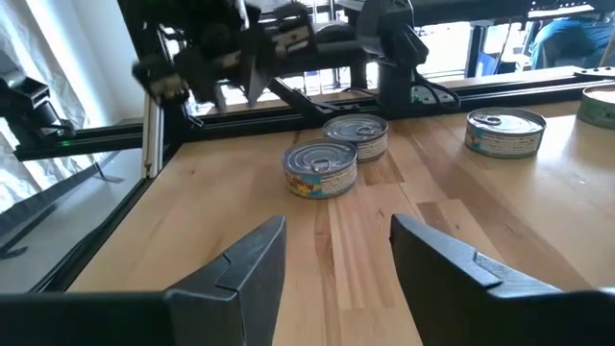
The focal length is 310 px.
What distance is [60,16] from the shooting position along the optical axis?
2.06 meters

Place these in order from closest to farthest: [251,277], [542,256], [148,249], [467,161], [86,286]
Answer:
1. [251,277]
2. [542,256]
3. [86,286]
4. [148,249]
5. [467,161]

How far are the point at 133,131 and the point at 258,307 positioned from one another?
569mm

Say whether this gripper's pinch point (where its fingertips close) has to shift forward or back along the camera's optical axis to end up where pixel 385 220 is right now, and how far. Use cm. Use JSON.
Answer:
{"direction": "forward", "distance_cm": 18.7}

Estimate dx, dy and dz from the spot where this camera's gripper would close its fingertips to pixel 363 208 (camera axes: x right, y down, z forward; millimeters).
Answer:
(40, 16, 206)

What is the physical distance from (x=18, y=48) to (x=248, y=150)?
2137mm

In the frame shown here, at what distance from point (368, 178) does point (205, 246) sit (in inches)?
7.51

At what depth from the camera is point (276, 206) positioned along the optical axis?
334 mm

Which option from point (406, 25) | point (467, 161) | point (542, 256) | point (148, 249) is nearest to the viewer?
point (542, 256)

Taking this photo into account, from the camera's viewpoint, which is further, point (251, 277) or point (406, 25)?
point (406, 25)

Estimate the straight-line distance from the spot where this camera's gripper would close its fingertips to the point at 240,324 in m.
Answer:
0.06

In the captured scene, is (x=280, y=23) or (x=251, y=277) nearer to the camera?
(x=251, y=277)

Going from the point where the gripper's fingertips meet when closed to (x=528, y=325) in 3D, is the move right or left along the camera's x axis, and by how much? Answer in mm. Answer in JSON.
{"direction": "right", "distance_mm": 22}

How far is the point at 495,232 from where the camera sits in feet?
0.88

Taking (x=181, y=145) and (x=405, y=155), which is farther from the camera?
(x=181, y=145)

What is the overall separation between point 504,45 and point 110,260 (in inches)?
112.16

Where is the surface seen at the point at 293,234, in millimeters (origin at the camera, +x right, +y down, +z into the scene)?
(-19, 56, 293)

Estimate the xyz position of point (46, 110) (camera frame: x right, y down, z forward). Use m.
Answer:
(-0.444, -0.106, 0.513)

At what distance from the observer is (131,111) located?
103.62 inches

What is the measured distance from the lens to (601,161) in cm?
34.0

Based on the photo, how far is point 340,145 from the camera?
14.73 inches

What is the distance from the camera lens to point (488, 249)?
0.25m

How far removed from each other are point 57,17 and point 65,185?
3.636 ft

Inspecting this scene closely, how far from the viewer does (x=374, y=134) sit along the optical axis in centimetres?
39.3

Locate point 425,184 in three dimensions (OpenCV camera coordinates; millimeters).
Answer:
(121, 11, 340)

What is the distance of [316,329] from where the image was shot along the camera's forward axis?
0.21 m

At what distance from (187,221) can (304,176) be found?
0.13 metres
